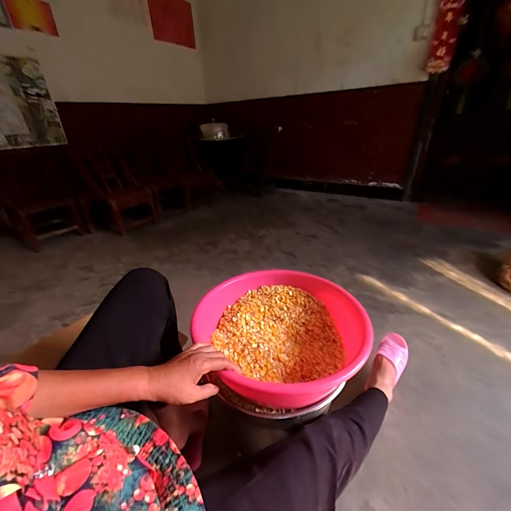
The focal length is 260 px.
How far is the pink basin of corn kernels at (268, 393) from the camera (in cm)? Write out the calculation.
Endpoints: (191, 338), (373, 338)
Physical size ≈ 40.8 cm
Apparent size = 373 − 191 = 182 px
Depth = focal length × physical size / apparent size = 260 × 40.8 / 182 = 58.3 cm
